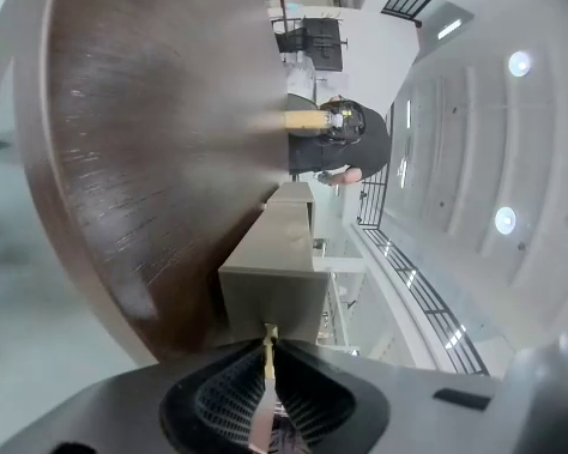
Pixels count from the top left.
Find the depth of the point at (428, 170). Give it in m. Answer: 5.831 m.
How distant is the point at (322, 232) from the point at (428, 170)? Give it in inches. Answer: Estimated: 183.7 in.
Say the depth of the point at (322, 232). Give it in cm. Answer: About 681.3 cm from the camera.
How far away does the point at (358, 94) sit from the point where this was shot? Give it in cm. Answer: It's about 325.6 cm away.
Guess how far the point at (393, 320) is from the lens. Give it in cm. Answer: 222.2 cm.
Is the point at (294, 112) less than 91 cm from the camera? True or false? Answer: true
